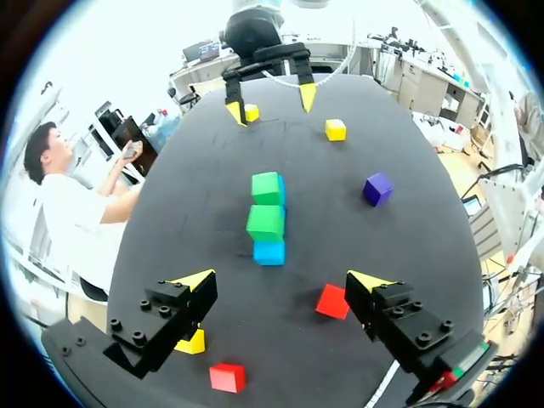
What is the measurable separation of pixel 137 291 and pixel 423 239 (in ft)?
1.496

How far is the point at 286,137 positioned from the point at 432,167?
1.008ft

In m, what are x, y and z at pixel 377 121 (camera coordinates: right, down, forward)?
(0.230, -0.204, 0.340)

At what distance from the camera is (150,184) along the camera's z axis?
0.337 m

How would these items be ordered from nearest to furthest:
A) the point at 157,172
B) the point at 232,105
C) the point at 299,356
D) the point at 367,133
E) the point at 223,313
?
1. the point at 299,356
2. the point at 223,313
3. the point at 232,105
4. the point at 367,133
5. the point at 157,172

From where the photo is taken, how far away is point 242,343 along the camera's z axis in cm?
16.2

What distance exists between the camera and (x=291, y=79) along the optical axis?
1.745 ft

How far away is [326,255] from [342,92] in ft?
1.597

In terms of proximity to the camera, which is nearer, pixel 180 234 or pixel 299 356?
pixel 299 356

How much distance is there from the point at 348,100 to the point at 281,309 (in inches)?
19.76

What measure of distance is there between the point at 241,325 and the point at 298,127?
1.189 feet

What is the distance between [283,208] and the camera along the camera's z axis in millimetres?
244

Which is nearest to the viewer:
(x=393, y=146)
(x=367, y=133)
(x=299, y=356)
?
(x=299, y=356)

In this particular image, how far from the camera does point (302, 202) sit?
25.2cm

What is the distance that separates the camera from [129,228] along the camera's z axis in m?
0.278

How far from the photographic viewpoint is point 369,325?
67 mm

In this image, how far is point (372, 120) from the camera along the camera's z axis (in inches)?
13.52

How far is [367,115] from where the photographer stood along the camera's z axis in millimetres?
356

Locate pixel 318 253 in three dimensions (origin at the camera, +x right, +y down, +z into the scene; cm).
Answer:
(4.7, 5.6, 21.1)

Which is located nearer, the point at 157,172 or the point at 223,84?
the point at 157,172

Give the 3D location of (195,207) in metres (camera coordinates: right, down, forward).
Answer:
(-0.141, 0.000, 0.276)

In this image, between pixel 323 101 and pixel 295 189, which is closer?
pixel 295 189

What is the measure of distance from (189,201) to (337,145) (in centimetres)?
28.5
